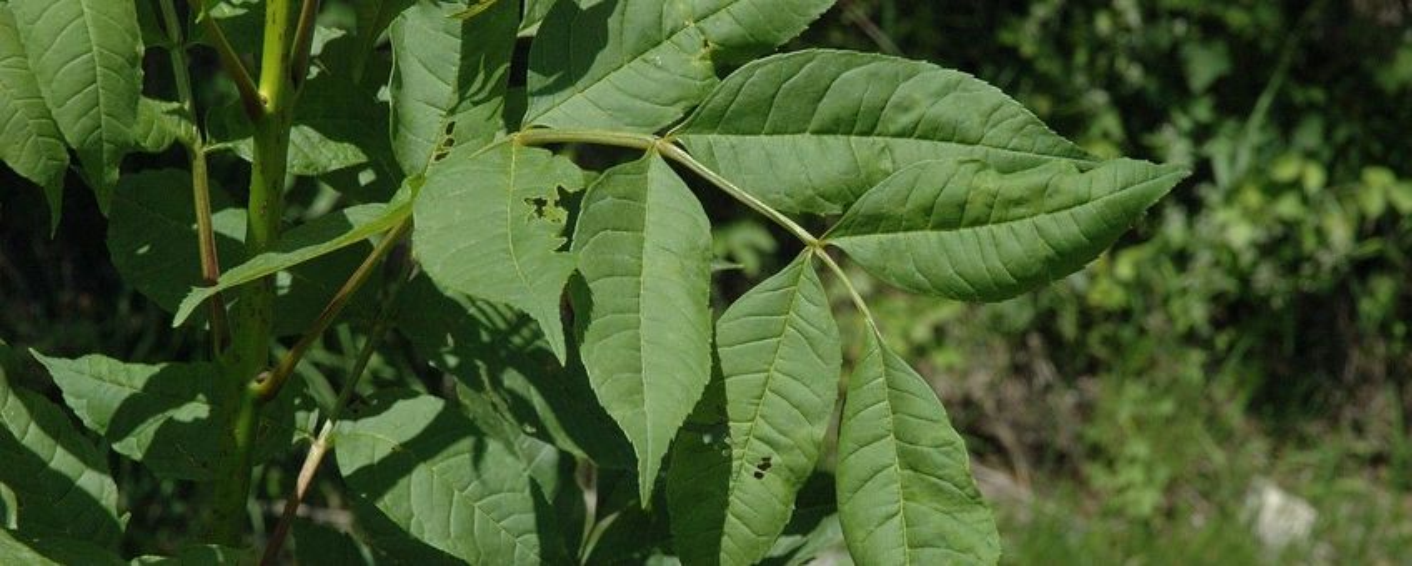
<question>I'm wondering how far the sunlit leaf @ <996, 223> is from the green leaflet @ <856, 127>. No need to be exact.</question>
<answer>0.05 metres</answer>
<question>Is the green leaflet @ <856, 127> more than 0.02 metres in width? Answer yes or no.</question>
<answer>yes</answer>
<question>Estimate the sunlit leaf @ <996, 223>'s real width, not how big it looks in the image. No need to be exact.</question>
<answer>0.04 metres</answer>
